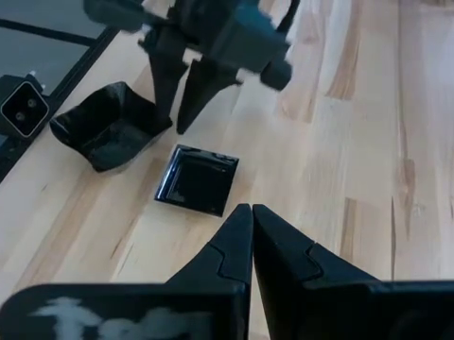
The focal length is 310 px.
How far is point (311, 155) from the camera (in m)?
0.316
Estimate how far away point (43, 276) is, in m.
0.245
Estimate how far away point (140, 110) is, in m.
0.308
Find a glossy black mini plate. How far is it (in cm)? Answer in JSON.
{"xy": [196, 183], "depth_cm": 28.2}
